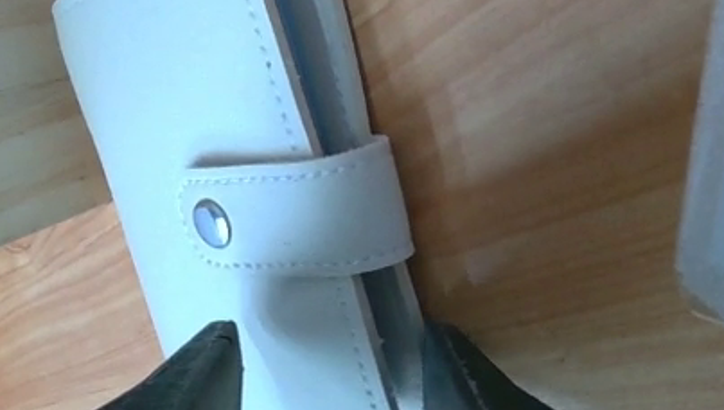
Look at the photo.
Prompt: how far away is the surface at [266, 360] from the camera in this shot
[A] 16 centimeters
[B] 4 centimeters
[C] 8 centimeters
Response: [A]

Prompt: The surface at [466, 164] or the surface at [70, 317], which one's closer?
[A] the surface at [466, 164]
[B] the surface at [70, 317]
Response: [A]

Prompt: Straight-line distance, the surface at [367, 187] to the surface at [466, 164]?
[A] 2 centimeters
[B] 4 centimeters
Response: [A]

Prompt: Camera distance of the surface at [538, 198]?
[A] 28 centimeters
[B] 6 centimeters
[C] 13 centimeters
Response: [C]

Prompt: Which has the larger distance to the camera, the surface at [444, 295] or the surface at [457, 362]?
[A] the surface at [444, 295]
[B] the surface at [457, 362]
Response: [A]

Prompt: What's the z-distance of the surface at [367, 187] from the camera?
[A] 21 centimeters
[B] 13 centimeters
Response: [B]

